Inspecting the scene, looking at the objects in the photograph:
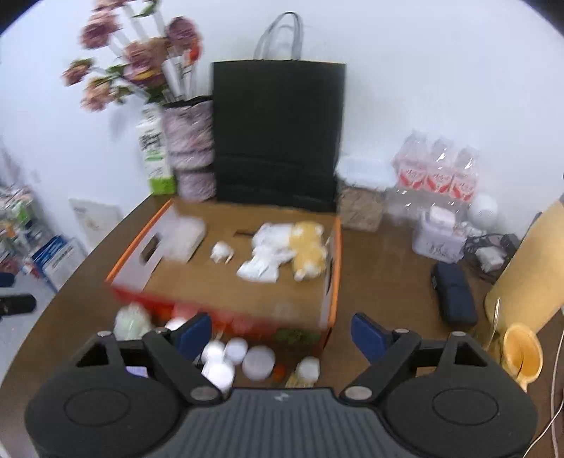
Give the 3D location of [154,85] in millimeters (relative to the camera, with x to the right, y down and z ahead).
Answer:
(-232, -306, 361)

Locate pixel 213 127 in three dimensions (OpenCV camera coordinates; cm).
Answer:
(-13.7, -25.0, 45.9)

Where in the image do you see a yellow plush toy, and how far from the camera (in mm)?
[308, 248], 410 mm

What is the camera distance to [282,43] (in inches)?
15.60

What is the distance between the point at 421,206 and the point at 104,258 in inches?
26.58

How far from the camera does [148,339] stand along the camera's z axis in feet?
0.265

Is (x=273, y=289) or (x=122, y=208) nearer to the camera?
(x=273, y=289)

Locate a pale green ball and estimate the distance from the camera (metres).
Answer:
(132,322), 0.303 metres

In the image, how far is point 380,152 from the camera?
50.1cm

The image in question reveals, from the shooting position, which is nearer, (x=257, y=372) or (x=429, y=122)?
(x=257, y=372)

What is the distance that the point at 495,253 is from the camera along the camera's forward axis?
0.451 meters

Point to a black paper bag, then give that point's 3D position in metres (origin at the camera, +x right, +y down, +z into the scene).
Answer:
[279, 134], at (-0.007, -0.215, 0.436)

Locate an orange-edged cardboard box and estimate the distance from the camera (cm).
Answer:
(335, 268), 35.4 cm

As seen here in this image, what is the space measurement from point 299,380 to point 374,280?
220mm

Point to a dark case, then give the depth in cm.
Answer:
[455, 296], 36.8 cm

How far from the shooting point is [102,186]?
2.745 ft

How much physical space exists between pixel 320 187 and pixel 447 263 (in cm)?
28.2

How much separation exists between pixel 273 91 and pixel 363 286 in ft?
1.198

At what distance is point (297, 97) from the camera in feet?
1.245

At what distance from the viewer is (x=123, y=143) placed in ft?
2.210

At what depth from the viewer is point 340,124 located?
1.331ft

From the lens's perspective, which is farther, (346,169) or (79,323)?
(346,169)

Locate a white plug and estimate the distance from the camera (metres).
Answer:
(221, 253), 0.445 metres
